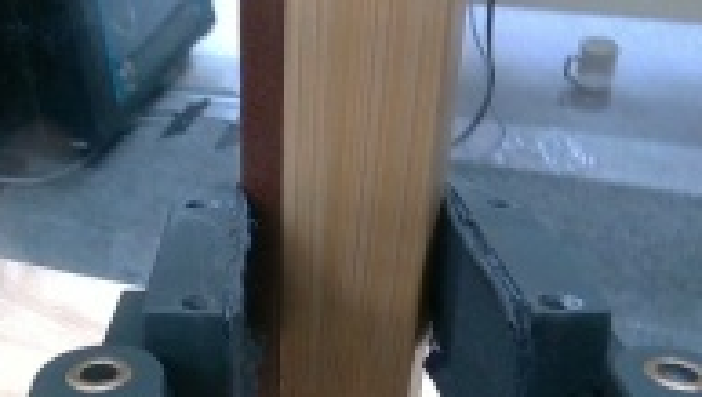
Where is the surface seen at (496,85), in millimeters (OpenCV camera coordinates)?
(336, -266, 1902)

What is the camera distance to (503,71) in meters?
1.948

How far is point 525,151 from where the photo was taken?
5.565 feet

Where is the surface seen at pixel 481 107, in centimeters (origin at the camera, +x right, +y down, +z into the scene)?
(29.0, -20.6, 182.8)

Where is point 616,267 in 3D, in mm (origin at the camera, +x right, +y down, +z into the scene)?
(455, 120, 1419)

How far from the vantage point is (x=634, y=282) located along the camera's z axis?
139.1 centimetres

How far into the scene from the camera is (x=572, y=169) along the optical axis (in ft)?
5.384

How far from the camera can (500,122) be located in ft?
5.832

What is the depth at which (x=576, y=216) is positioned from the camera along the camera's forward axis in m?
1.527

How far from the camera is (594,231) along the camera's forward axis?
4.903 ft

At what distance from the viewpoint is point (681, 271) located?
1.404 m

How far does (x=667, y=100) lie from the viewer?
72.49 inches
